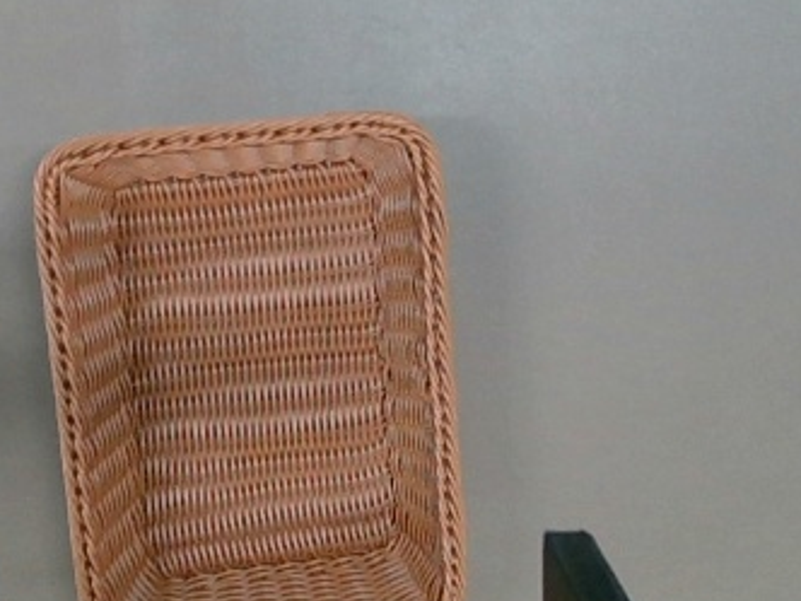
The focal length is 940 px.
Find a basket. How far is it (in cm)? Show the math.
Location: (247, 286)
Endpoints: (59, 408), (453, 375)
Apparent size = sqrt((453 - 59)**2 + (408 - 375)**2) = 395 px
Physical size ~ 24.4 cm
Distance from the camera = focal length * physical size / apparent size = 940 * 24.4 / 395 = 58.1 cm
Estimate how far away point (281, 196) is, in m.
0.619
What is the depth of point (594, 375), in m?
0.640
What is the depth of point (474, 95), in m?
0.617
